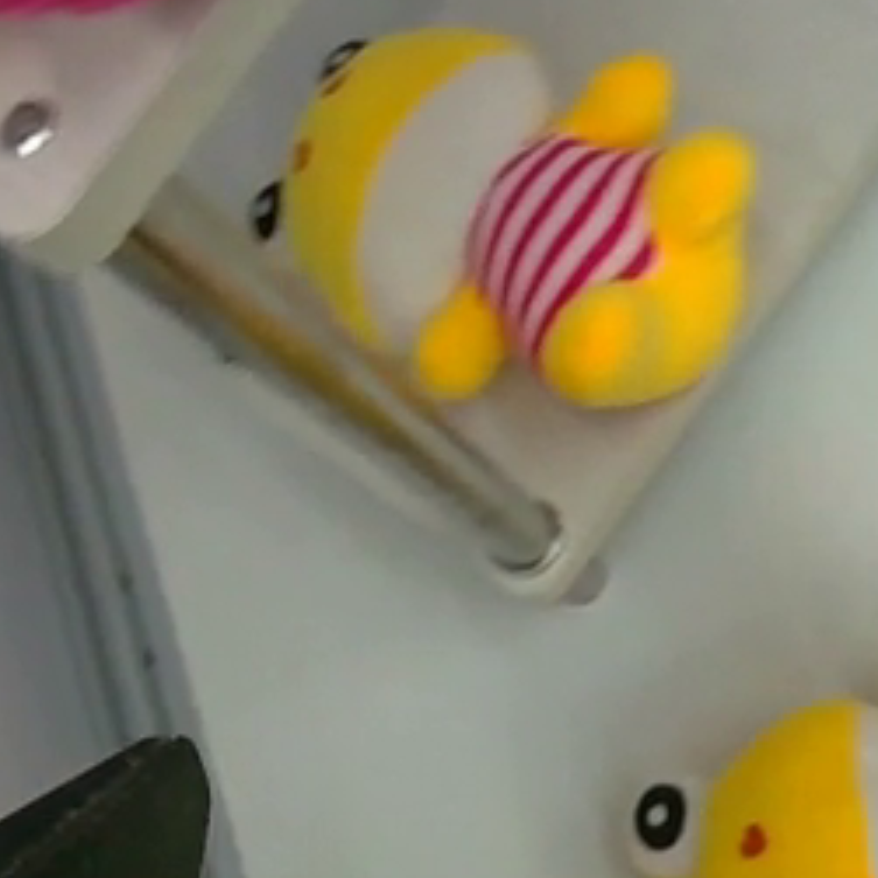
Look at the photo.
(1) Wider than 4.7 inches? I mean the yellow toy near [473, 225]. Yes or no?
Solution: yes
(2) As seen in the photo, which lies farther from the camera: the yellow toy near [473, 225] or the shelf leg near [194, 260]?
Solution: the yellow toy
